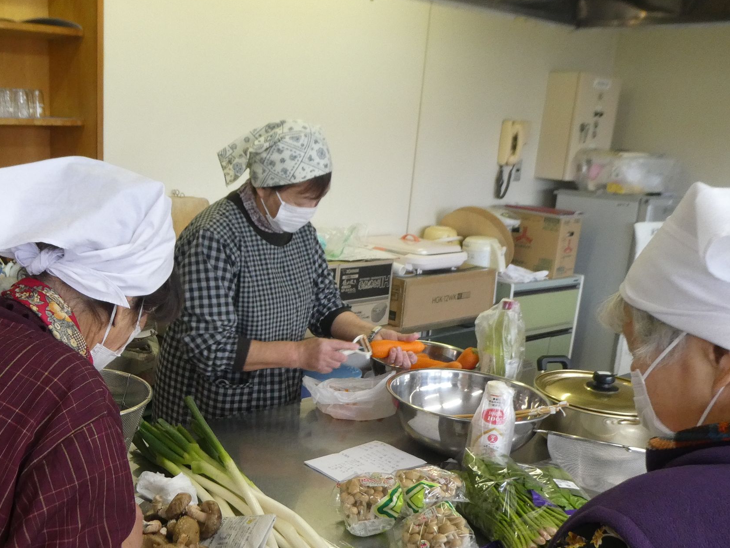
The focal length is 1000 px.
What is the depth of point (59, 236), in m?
1.408
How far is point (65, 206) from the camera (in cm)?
145.3
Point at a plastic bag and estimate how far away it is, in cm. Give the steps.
Location: (510, 507)
Edges: (465, 453), (543, 544)
Apparent span = sqrt((543 - 465)^2 + (544 - 453)^2) = 120 px
Physical span: about 20.0 cm
Distance = focal length * physical span / apparent span = 1000 * 20.0 / 120 = 166.7 cm
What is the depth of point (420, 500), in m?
1.713
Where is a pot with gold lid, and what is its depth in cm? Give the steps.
Location: (591, 404)
Edges: (537, 368), (647, 440)
Apparent span = sqrt((647 - 537)^2 + (440 - 368)^2) = 131 px
Physical span: about 26.7 cm
Distance = focal length * physical span / apparent span = 1000 * 26.7 / 131 = 203.8 cm
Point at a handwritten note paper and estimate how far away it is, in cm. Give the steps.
Location: (364, 461)
Edges: (307, 466), (422, 460)
Apparent span = sqrt((422 - 307)^2 + (466 - 460)^2) = 115 px
Physical span: about 22.9 cm
Distance = focal length * physical span / apparent span = 1000 * 22.9 / 115 = 199.1 cm
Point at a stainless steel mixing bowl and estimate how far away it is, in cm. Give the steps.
Location: (451, 401)
Edges: (394, 400), (546, 405)
Apparent span = sqrt((546 - 394)^2 + (405 - 400)^2) = 152 px
Physical span: about 32.7 cm
Distance = focal length * physical span / apparent span = 1000 * 32.7 / 152 = 215.1 cm
